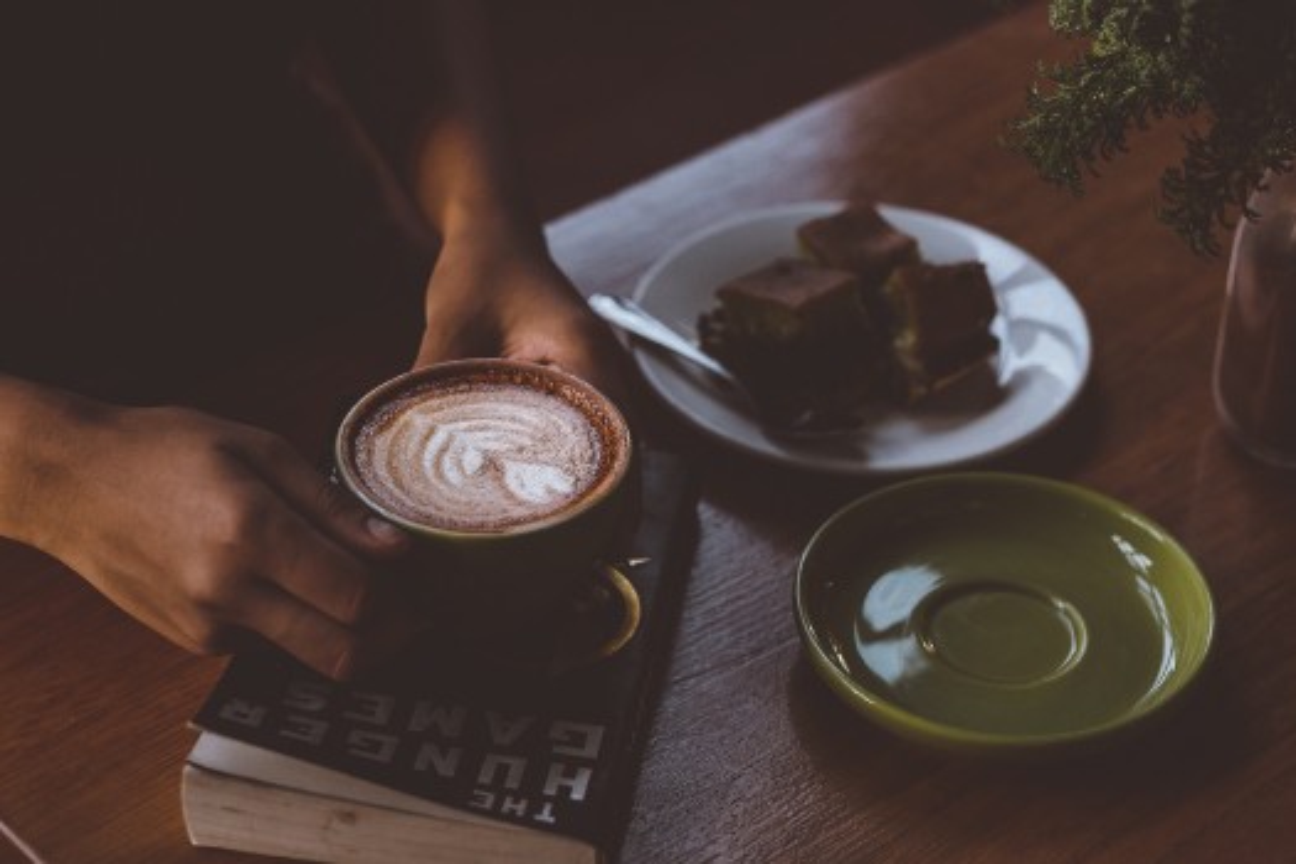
### Hey, which is nearer the camera, pixel (912,670) or the metal spoon at (709,364)?
pixel (912,670)

### The white plate at (887,433) or the cup of coffee at (492,480): which one is farther away from the camera?
white plate

### distance camera the green saucer at (1003,613)
[millimeters] Number only.
833

### What's the range from the camera to pixel (191,514) in millimeters? Number only.
756

### Is pixel (364,512) more than 400 mm from where the picture was taken?
yep

### How distant is the cup of coffee at (492,480) from pixel (191,514) in millimeters? Number only.
97

### Let me check the distance from the green saucer at (1003,613) to the white plate at (887,433). [millimeters] Number only.
118

